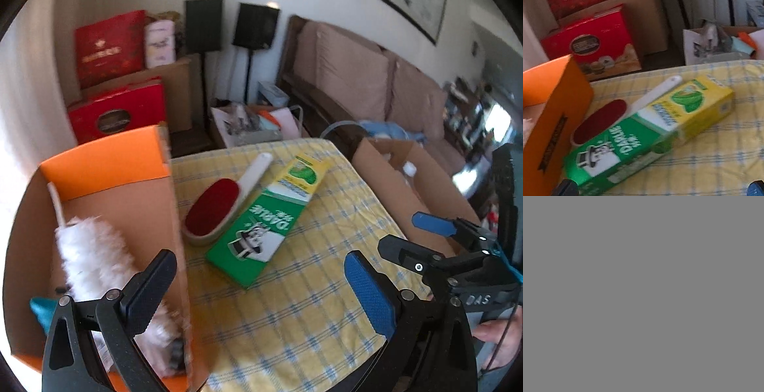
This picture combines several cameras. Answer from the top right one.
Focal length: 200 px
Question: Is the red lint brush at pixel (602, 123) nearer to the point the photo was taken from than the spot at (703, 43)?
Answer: Yes.

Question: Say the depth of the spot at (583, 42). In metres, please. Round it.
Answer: 0.67 metres.

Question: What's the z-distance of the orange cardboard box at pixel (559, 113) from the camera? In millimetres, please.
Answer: 279 millimetres.

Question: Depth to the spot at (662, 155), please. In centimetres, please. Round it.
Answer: 24 centimetres.

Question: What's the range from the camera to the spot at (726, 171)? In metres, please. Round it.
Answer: 0.21 metres.

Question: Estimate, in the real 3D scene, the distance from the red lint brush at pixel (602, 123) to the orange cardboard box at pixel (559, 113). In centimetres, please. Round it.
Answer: 7 centimetres.

